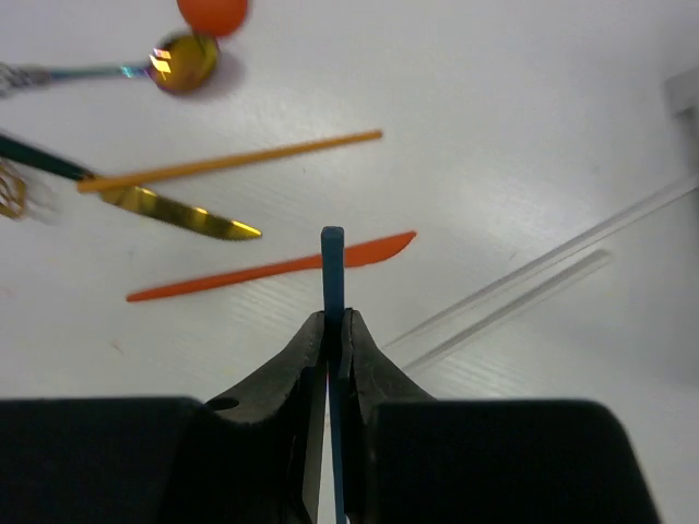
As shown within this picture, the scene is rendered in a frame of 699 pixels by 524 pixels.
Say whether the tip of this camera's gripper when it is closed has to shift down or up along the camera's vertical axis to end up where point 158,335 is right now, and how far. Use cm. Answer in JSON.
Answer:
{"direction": "down", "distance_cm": 2.7}

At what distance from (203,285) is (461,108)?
7.49 inches

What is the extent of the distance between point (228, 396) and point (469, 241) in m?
0.208

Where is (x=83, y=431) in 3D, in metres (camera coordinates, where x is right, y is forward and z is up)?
(-0.020, 0.032, -0.012)

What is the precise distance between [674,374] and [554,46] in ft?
0.686

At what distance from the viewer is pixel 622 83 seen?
0.790 feet

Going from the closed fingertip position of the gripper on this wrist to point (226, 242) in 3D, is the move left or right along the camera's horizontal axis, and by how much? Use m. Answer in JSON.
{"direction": "left", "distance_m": 0.073}

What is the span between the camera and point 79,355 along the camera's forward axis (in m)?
0.288

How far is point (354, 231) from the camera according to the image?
0.865ft

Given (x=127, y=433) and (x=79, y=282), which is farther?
(x=79, y=282)

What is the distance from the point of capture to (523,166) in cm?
25.1

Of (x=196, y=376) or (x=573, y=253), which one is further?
(x=196, y=376)

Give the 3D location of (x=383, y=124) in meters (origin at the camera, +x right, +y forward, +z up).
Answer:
(0.019, 0.254, 0.082)

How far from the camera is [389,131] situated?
0.254m

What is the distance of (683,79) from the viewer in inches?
8.67

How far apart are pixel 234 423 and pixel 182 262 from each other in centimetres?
25.4

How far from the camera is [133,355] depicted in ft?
0.936

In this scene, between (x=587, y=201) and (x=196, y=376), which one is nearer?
(x=587, y=201)

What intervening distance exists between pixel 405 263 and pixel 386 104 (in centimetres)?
9.5

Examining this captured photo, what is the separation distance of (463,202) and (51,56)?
26.7cm

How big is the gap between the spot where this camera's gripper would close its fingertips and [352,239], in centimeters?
12.1

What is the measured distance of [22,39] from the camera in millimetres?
263

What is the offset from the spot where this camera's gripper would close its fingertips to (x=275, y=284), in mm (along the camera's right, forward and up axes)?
(-42, 123, 7)

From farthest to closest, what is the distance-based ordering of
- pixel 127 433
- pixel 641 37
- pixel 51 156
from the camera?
pixel 51 156
pixel 641 37
pixel 127 433

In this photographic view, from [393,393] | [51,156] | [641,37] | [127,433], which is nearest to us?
[127,433]

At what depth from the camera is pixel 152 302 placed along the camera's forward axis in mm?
279

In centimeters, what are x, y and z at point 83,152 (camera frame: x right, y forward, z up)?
(-16.9, 27.0, 7.1)
